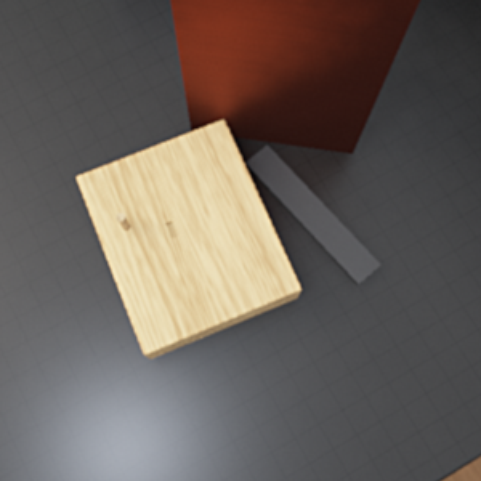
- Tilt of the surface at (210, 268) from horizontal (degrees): 0
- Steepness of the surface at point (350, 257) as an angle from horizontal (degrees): 1
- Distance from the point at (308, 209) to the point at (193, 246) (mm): 83
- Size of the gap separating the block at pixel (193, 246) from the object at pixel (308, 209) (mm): 5
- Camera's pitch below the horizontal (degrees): 74
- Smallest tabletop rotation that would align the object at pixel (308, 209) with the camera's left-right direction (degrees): 49
